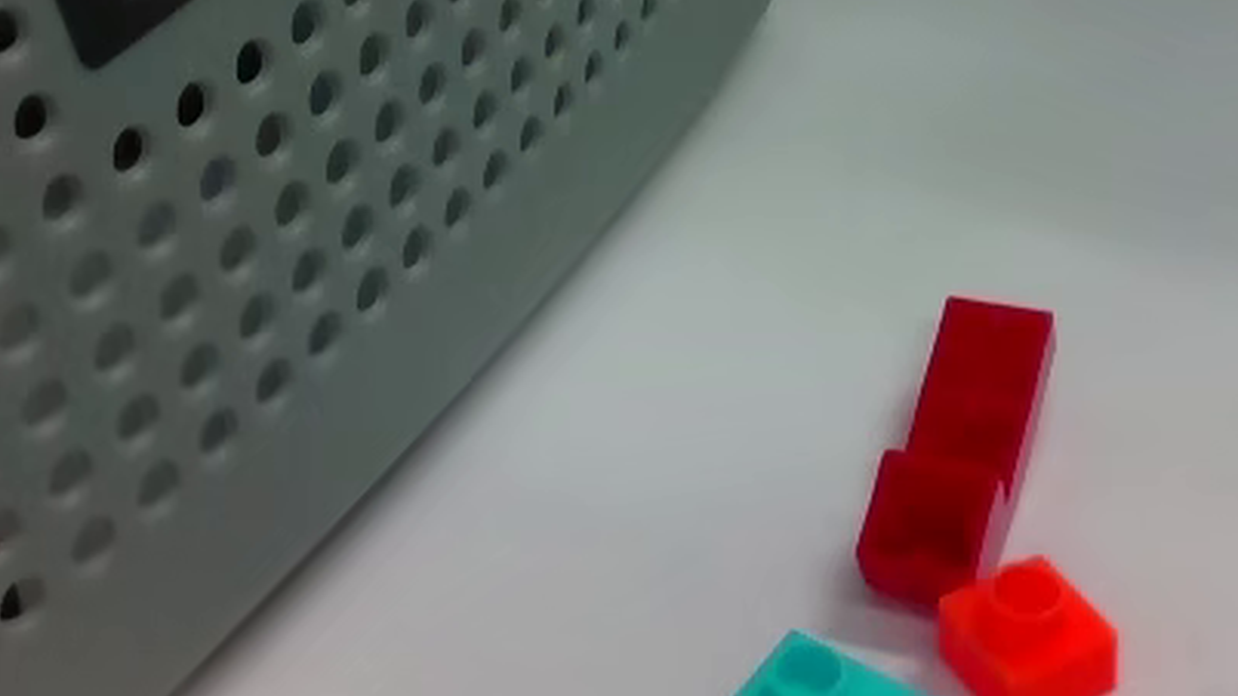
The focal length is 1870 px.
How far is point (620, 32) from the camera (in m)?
0.303
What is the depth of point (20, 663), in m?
0.210
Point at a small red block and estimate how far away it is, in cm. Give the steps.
Pixel: (1027, 642)
Opposite edges: (962, 676), (1094, 610)
Size in pixels = √((1094 - 962)² + (676 - 610)²) = 148 px
Physical size ≈ 1.8 cm
Distance = focal length × physical size / size in pixels = 1870 × 1.8 / 148 = 22.7 cm
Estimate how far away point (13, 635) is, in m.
0.208
